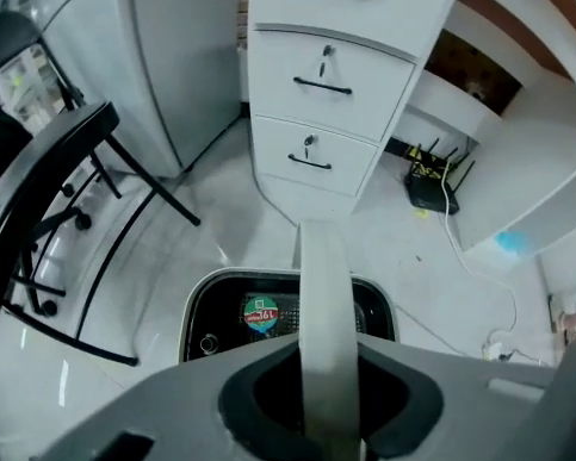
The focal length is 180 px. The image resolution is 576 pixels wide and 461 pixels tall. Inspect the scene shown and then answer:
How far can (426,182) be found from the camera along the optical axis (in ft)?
2.448

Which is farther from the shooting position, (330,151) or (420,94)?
(420,94)

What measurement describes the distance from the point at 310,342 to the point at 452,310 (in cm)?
82.4

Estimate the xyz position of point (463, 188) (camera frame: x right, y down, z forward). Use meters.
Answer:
(0.864, -0.233, 0.636)

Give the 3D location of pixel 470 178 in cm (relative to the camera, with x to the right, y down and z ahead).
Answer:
(86.8, -28.1, 58.9)

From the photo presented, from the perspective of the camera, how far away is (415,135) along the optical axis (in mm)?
754

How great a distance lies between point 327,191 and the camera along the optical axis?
0.579m

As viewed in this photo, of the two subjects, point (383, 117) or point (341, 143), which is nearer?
point (383, 117)

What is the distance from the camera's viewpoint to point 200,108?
0.675 metres

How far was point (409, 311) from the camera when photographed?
0.516m

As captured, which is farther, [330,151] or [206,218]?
[206,218]

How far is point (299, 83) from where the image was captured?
356 mm

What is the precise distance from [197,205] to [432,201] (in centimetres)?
104.9

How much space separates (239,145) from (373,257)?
2.662ft

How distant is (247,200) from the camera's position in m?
0.708

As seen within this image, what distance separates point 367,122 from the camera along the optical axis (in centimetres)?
35.8

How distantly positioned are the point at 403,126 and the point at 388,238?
2.097 feet

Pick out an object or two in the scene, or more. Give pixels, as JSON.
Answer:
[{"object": "container", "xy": [229, 315]}, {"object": "white drawer cabinet", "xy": [327, 74]}]
